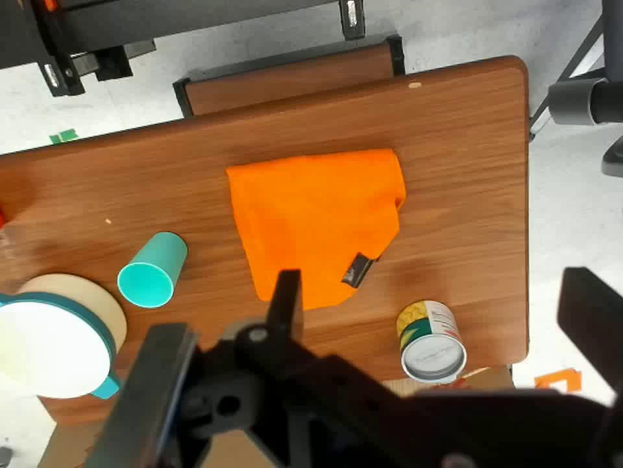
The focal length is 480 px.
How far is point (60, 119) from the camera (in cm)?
116.3
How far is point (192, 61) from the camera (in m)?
1.099
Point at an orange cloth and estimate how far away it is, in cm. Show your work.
Location: (316, 221)
Endpoints: (241, 242), (398, 218)
Apparent size = sqrt((398 - 241)**2 + (242 - 218)**2) = 159 px
True size ~ 15.7 cm
Distance from the camera = focal length * true size / apparent size = 480 * 15.7 / 159 = 47.4 cm
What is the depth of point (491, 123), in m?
0.429
